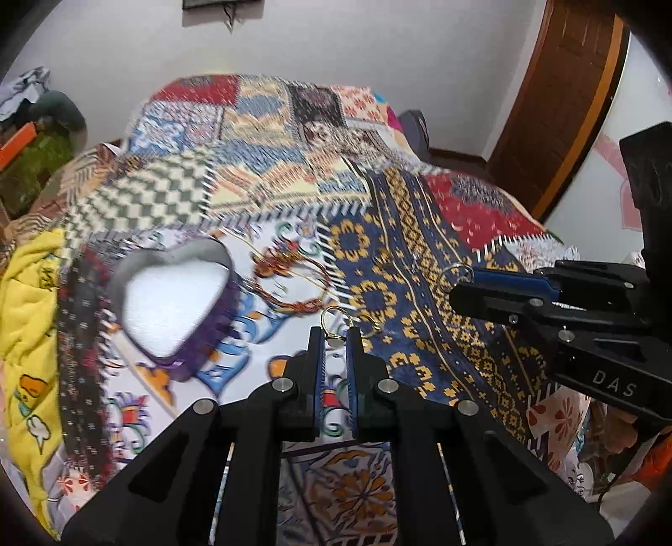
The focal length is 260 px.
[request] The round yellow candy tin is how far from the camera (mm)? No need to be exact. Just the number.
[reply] Not in view.
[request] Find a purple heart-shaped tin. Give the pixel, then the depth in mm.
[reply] (172, 294), 150 mm
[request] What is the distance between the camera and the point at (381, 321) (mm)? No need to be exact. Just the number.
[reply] 195
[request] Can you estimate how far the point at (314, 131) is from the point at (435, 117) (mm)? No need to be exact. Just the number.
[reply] 1431
